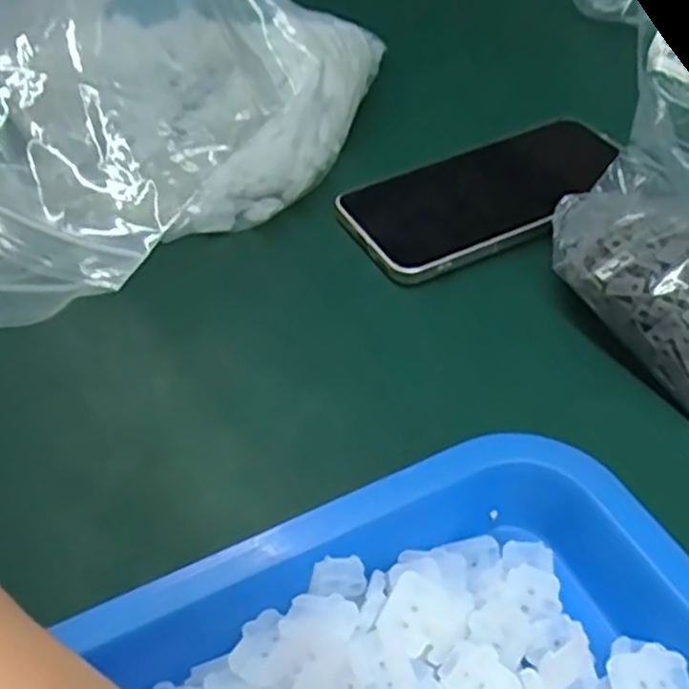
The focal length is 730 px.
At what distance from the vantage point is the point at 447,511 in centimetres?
23.6

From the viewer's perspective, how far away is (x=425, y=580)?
0.702ft

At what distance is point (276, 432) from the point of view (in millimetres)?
286

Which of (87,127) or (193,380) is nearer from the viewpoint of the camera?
(87,127)

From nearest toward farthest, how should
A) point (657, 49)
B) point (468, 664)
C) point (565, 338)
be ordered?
point (468, 664) < point (657, 49) < point (565, 338)

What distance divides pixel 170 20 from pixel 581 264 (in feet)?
1.041

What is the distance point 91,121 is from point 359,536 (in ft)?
0.532

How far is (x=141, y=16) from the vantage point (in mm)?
450

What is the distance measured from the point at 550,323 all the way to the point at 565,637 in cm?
15.2

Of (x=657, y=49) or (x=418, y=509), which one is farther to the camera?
(x=657, y=49)

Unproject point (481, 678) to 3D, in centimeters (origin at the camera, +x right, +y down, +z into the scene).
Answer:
(3.7, 9.0, 19.6)

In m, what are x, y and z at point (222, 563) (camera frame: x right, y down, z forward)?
(-0.036, 0.065, 0.214)

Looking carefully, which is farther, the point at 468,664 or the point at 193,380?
the point at 193,380

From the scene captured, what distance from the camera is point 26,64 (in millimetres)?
255

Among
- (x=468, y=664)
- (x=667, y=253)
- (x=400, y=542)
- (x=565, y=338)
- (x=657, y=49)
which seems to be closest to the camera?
(x=468, y=664)

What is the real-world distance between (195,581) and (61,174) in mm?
134

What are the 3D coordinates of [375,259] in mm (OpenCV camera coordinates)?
(15, -41, 349)

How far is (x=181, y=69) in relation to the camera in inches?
18.22

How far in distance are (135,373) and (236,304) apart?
57 millimetres

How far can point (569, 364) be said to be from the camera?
316 mm

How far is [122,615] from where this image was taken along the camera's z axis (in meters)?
0.206

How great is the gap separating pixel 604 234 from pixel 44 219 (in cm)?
21.3

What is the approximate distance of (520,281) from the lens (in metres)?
0.338
